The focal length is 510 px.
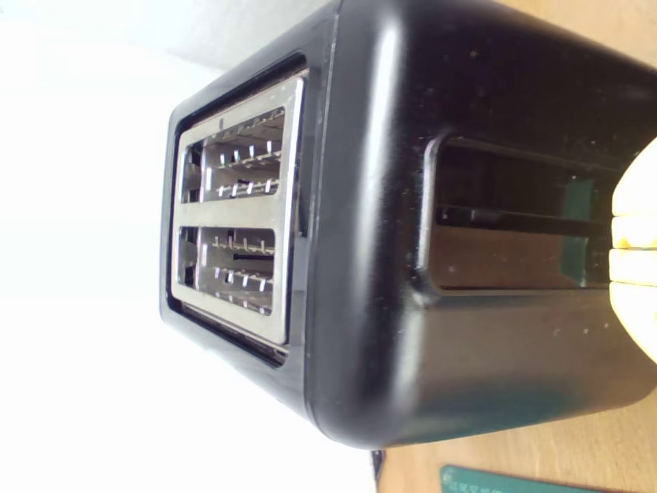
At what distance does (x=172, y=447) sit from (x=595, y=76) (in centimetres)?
63.5

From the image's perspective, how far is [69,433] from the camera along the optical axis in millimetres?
623

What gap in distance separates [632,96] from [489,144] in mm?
135

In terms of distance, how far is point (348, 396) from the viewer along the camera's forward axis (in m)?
0.254

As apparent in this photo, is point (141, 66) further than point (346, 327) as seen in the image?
Yes

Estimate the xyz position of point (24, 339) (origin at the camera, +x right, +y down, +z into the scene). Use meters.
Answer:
(-0.363, 0.112, 0.611)

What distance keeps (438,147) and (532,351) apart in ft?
0.424

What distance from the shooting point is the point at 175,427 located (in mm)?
678

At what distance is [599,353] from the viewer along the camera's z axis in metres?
0.315

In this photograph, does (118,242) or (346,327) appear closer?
(346,327)

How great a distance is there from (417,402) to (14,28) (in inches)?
26.17

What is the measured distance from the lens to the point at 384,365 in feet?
0.801

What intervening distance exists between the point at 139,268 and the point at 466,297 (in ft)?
1.725

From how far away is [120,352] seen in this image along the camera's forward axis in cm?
65.6

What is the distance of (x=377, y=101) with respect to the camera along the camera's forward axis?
24.1 centimetres

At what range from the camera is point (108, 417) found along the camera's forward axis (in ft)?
2.113

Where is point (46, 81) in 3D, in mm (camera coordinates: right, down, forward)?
(-349, -204, 639)

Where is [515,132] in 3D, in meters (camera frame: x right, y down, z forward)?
(0.096, -0.059, 0.265)

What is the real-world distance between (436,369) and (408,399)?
0.020 metres

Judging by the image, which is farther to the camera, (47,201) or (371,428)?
(47,201)

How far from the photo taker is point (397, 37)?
24.0cm
